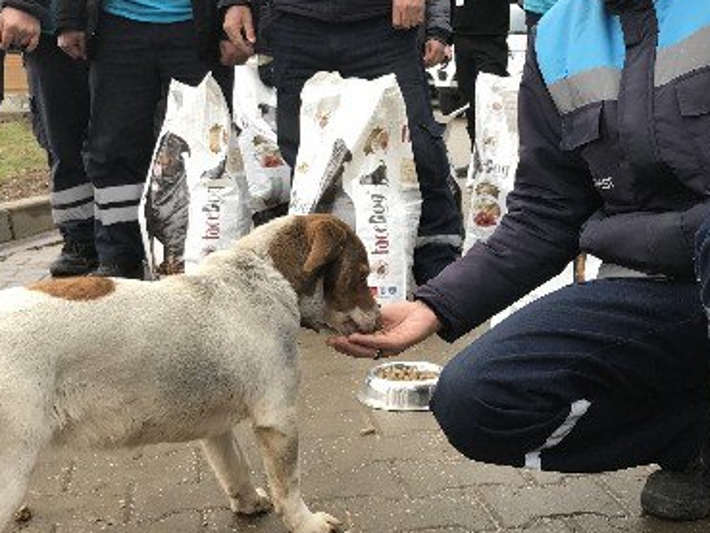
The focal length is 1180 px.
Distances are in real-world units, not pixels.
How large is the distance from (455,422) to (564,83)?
0.88 meters

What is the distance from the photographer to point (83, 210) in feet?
22.7

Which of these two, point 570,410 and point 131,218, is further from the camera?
point 131,218

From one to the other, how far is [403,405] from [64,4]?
3002 millimetres

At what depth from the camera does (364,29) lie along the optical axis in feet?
17.9

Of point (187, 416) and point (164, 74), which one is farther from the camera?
point (164, 74)

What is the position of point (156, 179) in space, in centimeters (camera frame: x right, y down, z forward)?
(-92, -41, 560)

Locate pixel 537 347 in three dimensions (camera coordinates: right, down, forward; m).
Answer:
(0.44, 0.20, 2.84)

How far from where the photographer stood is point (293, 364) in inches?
125

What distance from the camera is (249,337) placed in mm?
3039

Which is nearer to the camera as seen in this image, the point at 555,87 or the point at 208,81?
the point at 555,87

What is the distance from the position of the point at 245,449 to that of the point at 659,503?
142 cm

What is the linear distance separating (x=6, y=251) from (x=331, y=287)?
5476 millimetres

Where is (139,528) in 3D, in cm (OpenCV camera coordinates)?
(-57, 69, 321)

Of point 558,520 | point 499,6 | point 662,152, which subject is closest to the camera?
point 662,152

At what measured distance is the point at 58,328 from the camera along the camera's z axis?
8.61ft

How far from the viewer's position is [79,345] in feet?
8.71

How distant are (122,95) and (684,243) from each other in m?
3.91

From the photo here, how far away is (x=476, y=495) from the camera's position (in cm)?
332

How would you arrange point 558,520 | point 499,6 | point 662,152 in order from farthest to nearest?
point 499,6, point 558,520, point 662,152

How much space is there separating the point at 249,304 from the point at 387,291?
7.04ft

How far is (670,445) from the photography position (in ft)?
9.91

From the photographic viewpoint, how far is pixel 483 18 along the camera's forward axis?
36.4ft
